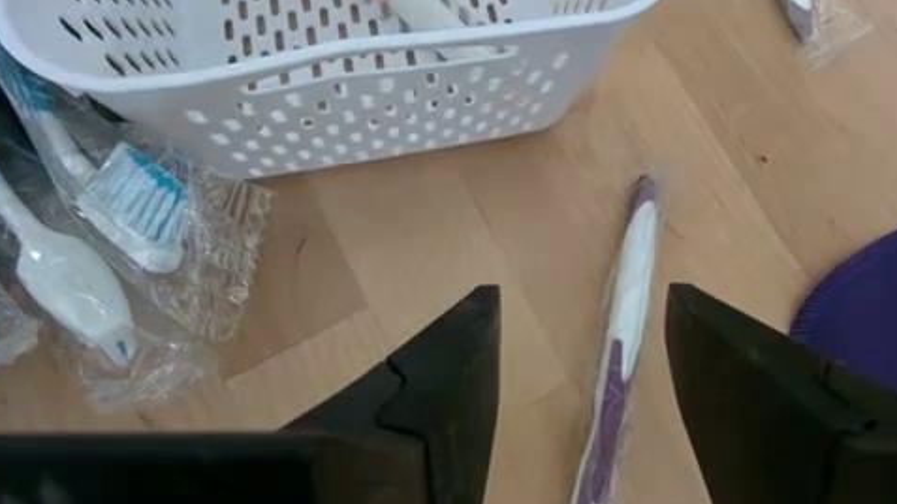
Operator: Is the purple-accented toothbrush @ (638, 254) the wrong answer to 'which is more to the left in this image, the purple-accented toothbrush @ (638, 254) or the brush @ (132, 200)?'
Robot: Yes.
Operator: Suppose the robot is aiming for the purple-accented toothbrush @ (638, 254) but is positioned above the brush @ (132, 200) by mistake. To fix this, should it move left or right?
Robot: Right.
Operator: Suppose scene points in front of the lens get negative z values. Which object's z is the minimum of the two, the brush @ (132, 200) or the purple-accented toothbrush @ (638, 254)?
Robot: The purple-accented toothbrush.
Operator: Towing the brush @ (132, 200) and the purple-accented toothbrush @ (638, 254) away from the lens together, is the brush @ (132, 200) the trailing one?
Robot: Yes.
